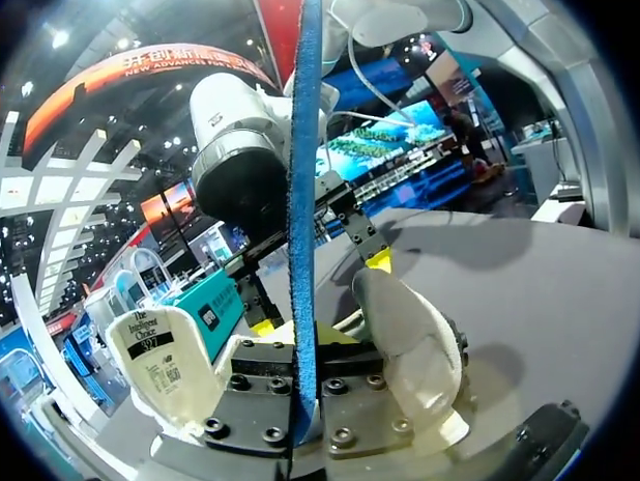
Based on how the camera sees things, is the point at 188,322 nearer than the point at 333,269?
Yes

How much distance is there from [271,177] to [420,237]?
0.37 metres

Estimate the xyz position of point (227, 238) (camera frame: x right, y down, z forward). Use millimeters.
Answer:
(-2538, -45, 5650)

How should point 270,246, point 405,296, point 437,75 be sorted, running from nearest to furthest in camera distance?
point 405,296
point 270,246
point 437,75

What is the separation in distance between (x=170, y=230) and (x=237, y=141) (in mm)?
6785

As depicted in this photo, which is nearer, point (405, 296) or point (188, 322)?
point (405, 296)

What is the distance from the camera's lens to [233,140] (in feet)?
0.40

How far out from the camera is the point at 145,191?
5.01 metres

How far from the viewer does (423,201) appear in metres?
2.38

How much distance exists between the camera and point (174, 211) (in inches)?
214.10

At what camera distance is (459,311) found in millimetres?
188

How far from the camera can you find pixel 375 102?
216.3 cm

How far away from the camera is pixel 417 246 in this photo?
0.40 metres

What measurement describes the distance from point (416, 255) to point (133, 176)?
662.6 centimetres

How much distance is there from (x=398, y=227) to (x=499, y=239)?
35.1cm

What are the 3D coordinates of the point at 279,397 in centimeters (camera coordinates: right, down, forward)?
(-1.3, 5.2, 5.9)

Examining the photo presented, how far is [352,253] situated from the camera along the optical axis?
0.60 m

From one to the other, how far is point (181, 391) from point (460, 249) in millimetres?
378

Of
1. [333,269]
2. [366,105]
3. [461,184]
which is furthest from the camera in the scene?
[461,184]

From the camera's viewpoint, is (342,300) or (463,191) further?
(463,191)

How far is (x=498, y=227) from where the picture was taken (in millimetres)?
264

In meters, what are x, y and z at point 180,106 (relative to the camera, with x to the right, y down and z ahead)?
(-3.225, -3.138, 3.625)

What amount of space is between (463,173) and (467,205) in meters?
0.52
